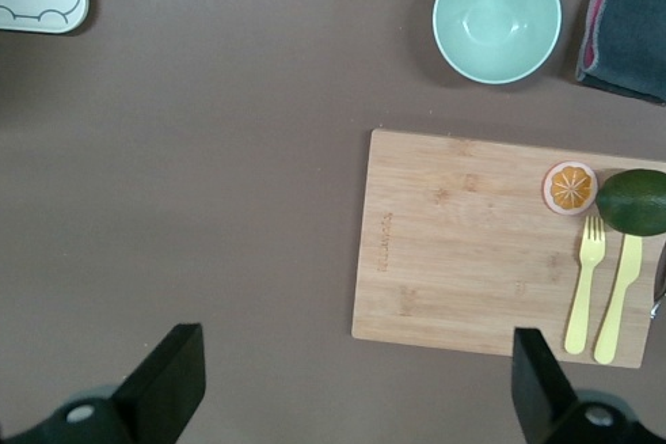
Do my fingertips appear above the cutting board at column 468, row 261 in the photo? Nope.
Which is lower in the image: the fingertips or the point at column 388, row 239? The fingertips are lower in the image.
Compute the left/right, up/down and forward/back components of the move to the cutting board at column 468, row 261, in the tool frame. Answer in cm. Go 9.1cm right, 10.9cm down and 39.7cm forward.
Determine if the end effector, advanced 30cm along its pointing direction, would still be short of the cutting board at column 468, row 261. Yep.
